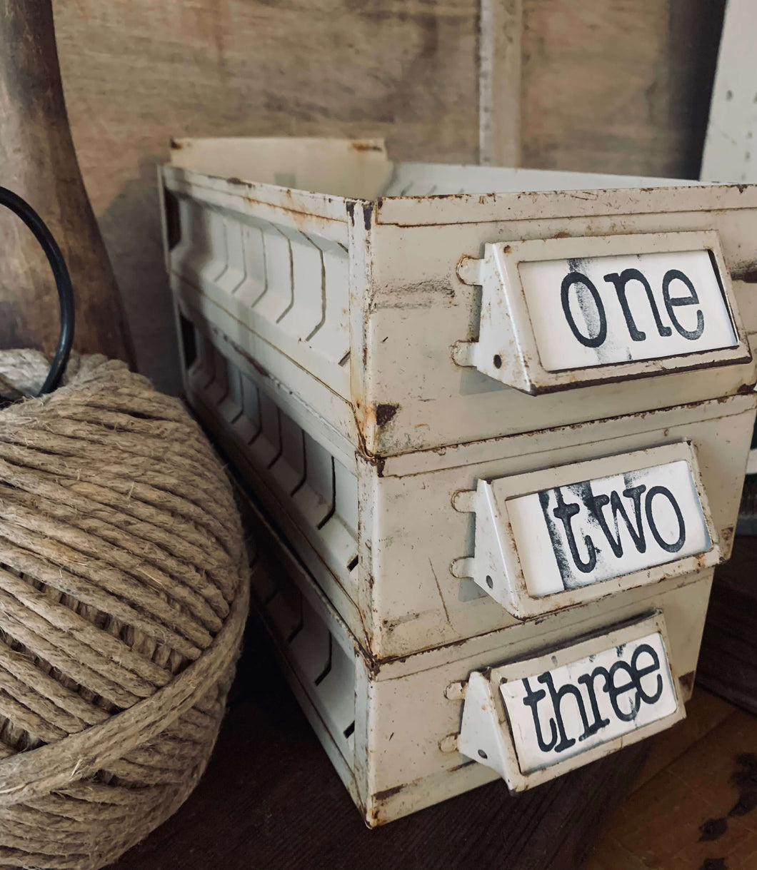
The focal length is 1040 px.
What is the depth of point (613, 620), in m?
0.47
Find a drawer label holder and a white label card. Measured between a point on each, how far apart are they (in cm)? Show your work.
Drawer label holder: at (588, 528), depth ≈ 40.7 cm
White label card: at (625, 308), depth ≈ 38.2 cm
Offset across the image ≈ 8.4 cm
Depth offset = 40.7 − 38.2 = 2.5 cm
Distance = √(offset across the image² + depth offset²) = √(8.4² + 2.5²) = 8.8 cm
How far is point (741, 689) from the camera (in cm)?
55.2
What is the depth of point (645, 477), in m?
0.42
